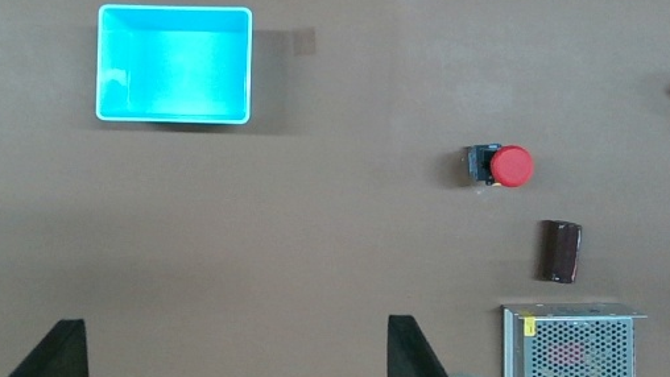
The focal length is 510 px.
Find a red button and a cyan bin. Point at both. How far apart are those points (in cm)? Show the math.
Red button: pixel (500, 166), depth ~ 47.2 cm
Cyan bin: pixel (174, 11), depth ~ 49.8 cm
Difference across the image ~ 34.1 cm
Depth difference = 49.8 - 47.2 = 2.6 cm
Straight-line distance = sqrt(difference across the image**2 + depth difference**2) = sqrt(34.1**2 + 2.6**2) = 34.2 cm
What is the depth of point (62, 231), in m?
0.555
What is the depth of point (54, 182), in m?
0.554
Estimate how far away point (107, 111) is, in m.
0.496
